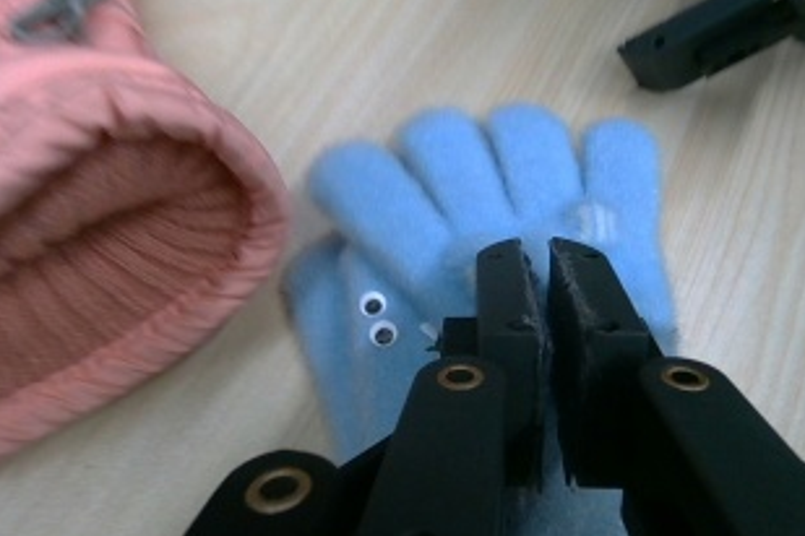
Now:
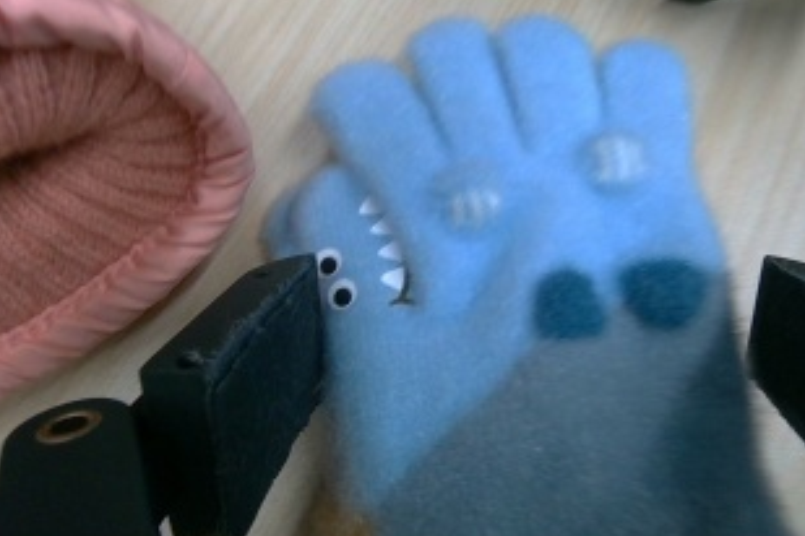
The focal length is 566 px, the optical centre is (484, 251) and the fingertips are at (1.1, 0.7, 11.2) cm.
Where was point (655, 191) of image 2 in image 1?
[624, 256]
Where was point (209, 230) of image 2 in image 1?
[247, 284]
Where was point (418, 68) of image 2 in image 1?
[410, 154]
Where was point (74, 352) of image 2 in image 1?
[118, 389]
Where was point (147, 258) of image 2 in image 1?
[190, 307]
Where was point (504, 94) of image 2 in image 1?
[494, 170]
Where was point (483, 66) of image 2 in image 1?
[473, 148]
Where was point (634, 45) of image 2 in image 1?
[611, 124]
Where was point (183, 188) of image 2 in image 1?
[227, 247]
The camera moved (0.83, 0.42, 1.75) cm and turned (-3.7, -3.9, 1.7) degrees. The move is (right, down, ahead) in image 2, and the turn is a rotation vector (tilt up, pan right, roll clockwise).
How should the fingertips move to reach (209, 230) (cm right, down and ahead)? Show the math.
Match in image 1: (247, 284)
Lens distortion: small
Without the rotation = (247, 284) rotated by (3.7, 3.9, -1.7) degrees = (292, 253)
Disparity in x = 292 - 209 = 83 px
Pixels from centre = 292 - 484 = -192 px
Depth = (focal length * move right - pixels from centre * move ahead) / disparity = (566 * 0.83 - (-192) * 1.75) / 83 = (469.78 - (-336)) / 83 = 805.78 / 83 = 9.7 cm
Right of the camera = (x - centre x) * depth / focal length = (209 - 484) * 9.7 / 566 = -4.7 cm
Down from the camera = (y - centre y) * depth / focal length = (230 - 251) * 9.7 / 566 = -0.4 cm
From the fingertips = (right, down, depth) - fingertips = (-4.7, -0.4, 9.7) - (1.1, 0.7, 11.2) = (-5.8, -1.1, -1.5) cm
Is that point where the fingertips would close? no
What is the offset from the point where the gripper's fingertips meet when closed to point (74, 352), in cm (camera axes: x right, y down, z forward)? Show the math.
Match in image 1: (118, 389)
Lens distortion: small
Without the rotation = (118, 389) rotated by (3.7, 3.9, -1.7) degrees = (178, 356)
Disparity in x = 178 - 74 = 104 px
Pixels from centre = 178 - 484 = -306 px
Depth = (focal length * move right - pixels from centre * move ahead) / disparity = (566 * 0.83 - (-306) * 1.75) / 104 = (469.78 - (-535.5)) / 104 = 1005.28 / 104 = 9.7 cm
Right of the camera = (x - centre x) * depth / focal length = (74 - 484) * 9.7 / 566 = -7.0 cm
Down from the camera = (y - centre y) * depth / focal length = (352 - 251) * 9.7 / 566 = 1.7 cm
From the fingertips = (right, down, depth) - fingertips = (-7.0, 1.7, 9.7) - (1.1, 0.7, 11.2) = (-8.1, 1.0, -1.5) cm
Is that point where the fingertips would close? no
